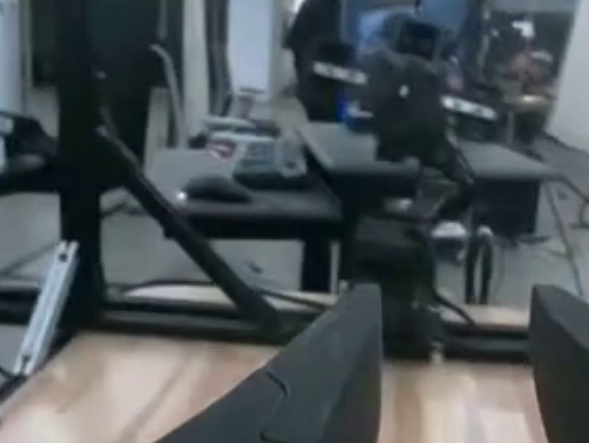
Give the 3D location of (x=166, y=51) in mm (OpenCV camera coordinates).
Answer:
(-644, -880, 3597)

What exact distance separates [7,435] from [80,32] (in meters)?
0.399

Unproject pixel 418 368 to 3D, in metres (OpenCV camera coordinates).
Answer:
(0.138, 0.161, 0.747)

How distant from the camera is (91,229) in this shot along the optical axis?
79.6 cm

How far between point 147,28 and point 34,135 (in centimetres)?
289.1

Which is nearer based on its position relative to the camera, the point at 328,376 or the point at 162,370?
the point at 328,376

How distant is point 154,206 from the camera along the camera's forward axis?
0.780m

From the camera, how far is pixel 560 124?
61.5 cm

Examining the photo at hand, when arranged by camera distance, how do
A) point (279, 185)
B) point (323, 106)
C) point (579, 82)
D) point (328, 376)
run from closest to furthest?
point (328, 376)
point (579, 82)
point (323, 106)
point (279, 185)

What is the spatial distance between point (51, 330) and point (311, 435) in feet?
2.476

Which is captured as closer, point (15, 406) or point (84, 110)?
point (15, 406)

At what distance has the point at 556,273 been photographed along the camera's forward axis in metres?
3.456

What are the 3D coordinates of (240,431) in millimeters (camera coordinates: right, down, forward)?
(-5, 19, 64)

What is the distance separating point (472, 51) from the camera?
1006 millimetres

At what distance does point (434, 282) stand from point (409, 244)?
0.064 m

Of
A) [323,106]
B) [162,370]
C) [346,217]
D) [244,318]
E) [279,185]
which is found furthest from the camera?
[279,185]

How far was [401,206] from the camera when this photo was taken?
2.612 feet

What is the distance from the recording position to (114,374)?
2.391 ft

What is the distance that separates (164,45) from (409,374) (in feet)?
10.344

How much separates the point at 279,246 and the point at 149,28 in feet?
8.753

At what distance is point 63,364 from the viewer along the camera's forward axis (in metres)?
0.748

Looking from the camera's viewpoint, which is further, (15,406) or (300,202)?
(300,202)

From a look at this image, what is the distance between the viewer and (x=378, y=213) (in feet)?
2.616
